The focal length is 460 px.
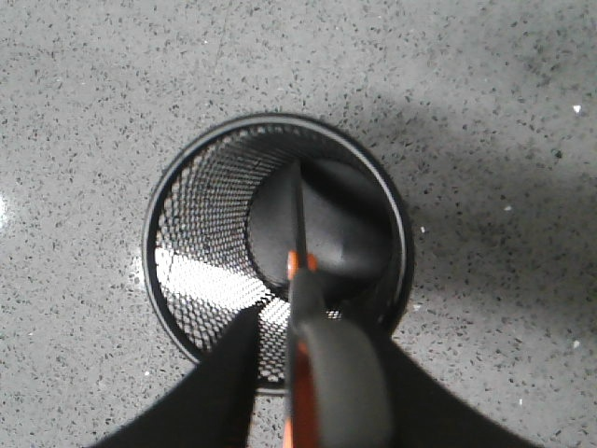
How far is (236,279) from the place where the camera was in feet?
0.727

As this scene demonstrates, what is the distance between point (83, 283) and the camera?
27.0cm

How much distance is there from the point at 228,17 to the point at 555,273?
21.3 centimetres

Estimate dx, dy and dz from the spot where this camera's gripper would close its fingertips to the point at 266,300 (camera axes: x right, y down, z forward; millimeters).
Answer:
(-19, 11, 112)

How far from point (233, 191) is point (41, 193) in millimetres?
138

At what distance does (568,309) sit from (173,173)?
18.8 cm

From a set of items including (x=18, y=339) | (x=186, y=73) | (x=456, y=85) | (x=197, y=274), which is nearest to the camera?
(x=197, y=274)

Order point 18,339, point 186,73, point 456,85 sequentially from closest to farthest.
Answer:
1. point 456,85
2. point 186,73
3. point 18,339

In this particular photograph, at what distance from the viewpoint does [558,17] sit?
0.217 metres

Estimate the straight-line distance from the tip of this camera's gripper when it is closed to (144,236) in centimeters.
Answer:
7.4

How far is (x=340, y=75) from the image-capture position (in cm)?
23.9

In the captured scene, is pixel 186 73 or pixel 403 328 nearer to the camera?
pixel 403 328

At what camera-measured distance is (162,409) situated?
2.80 inches

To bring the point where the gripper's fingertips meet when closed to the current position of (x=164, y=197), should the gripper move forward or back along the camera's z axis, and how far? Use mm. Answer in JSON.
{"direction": "forward", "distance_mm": 45}

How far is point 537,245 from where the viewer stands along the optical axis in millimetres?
219

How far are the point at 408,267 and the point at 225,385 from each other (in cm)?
7.8

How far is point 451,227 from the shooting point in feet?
0.744

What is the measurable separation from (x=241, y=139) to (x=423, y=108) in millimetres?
108

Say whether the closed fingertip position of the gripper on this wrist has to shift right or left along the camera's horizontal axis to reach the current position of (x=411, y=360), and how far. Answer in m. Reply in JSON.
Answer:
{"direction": "right", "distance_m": 0.020}

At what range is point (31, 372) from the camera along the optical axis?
0.278 meters

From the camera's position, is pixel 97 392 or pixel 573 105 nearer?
pixel 573 105

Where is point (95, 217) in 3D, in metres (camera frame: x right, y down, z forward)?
(-0.121, 0.002, 0.269)

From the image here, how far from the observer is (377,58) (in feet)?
0.772

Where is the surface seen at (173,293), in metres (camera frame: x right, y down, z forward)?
(-0.052, 0.032, 0.185)

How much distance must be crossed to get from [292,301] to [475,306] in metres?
0.141

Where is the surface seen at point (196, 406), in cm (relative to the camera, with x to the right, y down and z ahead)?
(-1.6, 3.0, 7.2)
